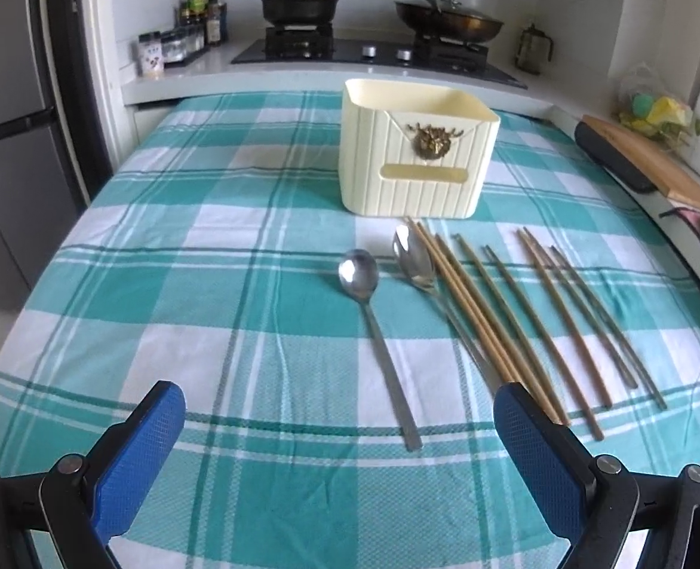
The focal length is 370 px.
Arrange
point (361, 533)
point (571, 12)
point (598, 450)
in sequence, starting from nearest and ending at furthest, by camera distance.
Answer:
1. point (361, 533)
2. point (598, 450)
3. point (571, 12)

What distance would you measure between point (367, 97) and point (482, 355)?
1.071ft

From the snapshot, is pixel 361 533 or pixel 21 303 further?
pixel 21 303

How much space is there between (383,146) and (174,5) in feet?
3.381

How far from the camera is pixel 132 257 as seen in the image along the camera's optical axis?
0.332m

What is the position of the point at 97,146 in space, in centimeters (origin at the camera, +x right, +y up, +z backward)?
(-58.0, 31.7, -66.1)

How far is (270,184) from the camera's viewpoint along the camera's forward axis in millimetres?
438

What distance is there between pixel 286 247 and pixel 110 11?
705 millimetres

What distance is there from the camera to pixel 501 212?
1.433 feet

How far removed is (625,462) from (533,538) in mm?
109

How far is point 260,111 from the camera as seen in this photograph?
62.9cm

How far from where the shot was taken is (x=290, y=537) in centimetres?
17.6

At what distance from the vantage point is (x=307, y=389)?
25.1 cm

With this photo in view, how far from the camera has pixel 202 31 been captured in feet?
2.755

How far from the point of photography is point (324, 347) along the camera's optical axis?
278mm

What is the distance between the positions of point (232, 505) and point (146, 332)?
0.159 meters

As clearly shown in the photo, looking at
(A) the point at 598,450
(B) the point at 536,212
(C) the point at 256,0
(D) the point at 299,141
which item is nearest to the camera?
(A) the point at 598,450

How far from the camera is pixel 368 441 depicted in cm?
22.6

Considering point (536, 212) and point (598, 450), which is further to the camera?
point (536, 212)

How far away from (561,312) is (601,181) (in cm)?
42.4

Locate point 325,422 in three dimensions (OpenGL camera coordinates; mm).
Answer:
(-16, -92, -234)

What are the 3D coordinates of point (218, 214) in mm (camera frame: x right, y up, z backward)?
(-146, 78, -388)

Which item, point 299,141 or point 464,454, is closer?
point 464,454
